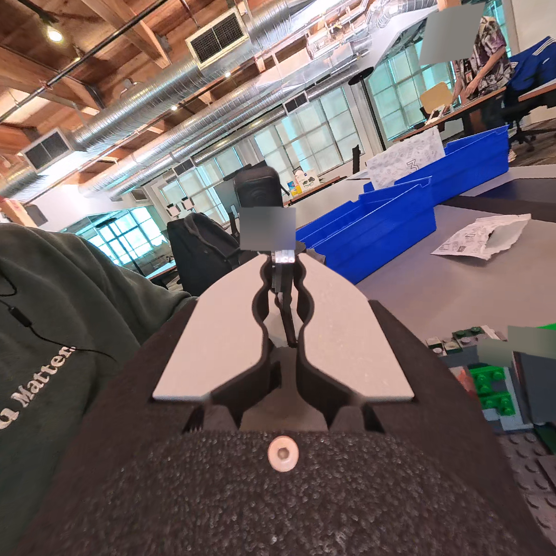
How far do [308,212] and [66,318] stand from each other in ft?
3.334

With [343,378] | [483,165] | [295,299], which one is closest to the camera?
[343,378]

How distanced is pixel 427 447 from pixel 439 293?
0.320 meters

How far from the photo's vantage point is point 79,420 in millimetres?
250

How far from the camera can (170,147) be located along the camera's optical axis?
16.122 feet

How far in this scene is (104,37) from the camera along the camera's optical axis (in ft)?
9.472

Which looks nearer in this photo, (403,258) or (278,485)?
(278,485)

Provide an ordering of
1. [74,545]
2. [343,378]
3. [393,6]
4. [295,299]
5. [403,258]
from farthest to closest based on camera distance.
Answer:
[393,6] > [403,258] > [295,299] > [343,378] > [74,545]

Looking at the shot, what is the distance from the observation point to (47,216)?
469.1 centimetres

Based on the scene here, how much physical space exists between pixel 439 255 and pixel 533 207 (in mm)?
167

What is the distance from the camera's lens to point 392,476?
1.83 inches

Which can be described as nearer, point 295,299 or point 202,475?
point 202,475

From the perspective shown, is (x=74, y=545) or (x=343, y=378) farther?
(x=343, y=378)

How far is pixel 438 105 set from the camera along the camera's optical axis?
2.695 meters

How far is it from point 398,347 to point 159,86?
13.717 feet

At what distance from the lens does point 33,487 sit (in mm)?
203

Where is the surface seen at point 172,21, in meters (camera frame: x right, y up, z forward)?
(-1.300, 3.212, 3.176)

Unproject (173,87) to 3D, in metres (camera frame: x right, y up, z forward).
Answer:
(-1.300, 2.409, 3.221)

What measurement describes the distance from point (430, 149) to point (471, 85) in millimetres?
3354

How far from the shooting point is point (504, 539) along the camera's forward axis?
0.130 ft

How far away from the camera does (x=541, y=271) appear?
0.893 feet

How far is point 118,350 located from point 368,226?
410 millimetres

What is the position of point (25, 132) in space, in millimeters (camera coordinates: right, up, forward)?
(-3553, 2062, 3676)
